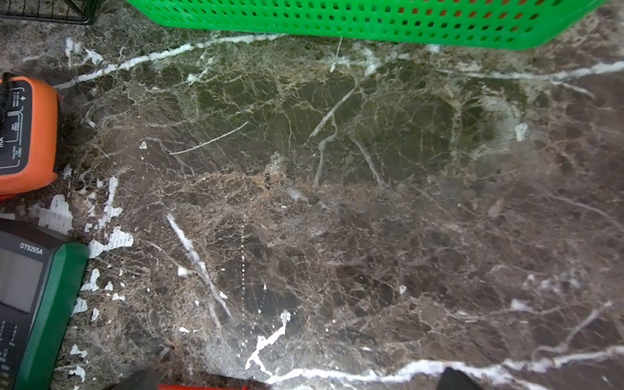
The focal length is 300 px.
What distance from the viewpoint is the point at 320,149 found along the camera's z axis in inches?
8.45

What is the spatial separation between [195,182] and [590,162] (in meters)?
0.26

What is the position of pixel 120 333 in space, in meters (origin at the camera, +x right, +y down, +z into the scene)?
(-0.145, 0.098, 0.209)

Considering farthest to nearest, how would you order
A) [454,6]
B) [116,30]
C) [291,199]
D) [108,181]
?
[116,30] → [108,181] → [291,199] → [454,6]

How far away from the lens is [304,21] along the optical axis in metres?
0.20

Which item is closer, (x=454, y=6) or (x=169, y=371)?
(x=454, y=6)

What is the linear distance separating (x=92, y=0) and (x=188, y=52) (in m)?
0.11

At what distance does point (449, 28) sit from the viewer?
0.19m

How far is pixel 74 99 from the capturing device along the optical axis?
0.25m

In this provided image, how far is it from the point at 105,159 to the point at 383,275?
23.2 centimetres

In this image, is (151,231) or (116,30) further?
(116,30)

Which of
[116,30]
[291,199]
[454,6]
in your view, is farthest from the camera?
[116,30]

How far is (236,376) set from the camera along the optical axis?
19.3cm

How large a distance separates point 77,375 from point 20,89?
202 millimetres

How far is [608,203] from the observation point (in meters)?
0.19

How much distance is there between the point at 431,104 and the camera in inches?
8.28

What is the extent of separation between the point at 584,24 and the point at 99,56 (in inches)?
14.09

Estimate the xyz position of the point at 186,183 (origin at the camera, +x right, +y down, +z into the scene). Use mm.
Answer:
(-96, -8, 223)

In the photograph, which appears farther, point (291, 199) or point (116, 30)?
point (116, 30)

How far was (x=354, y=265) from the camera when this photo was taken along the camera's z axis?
197 millimetres

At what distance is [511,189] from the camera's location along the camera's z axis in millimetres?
195

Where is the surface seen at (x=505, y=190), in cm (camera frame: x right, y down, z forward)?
(12.1, -0.2, 19.5)
